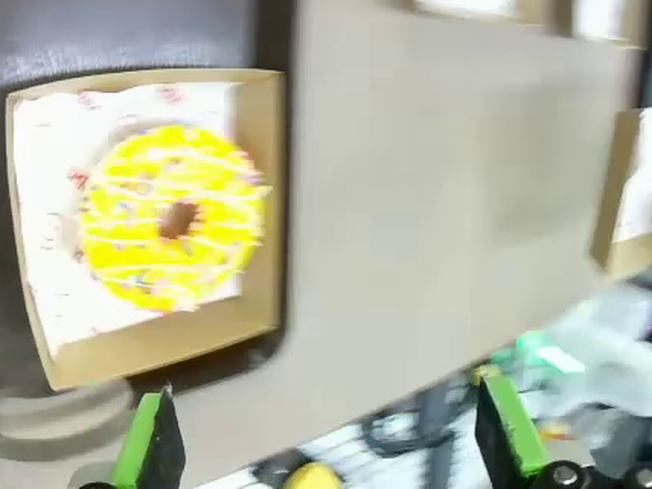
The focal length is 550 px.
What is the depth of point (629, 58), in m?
0.552
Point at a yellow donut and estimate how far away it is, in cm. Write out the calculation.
Position in the image: (174, 217)
Endpoints: (128, 300), (212, 133)
Size in the image = sqrt((212 - 128)**2 + (300 - 133)**2) = 187 px
Actual size ~ 9.1 cm
Distance from the camera = focal length * actual size / size in the image = 550 * 9.1 / 187 = 26.8 cm
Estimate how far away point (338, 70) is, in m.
0.329
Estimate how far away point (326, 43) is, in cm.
31.8
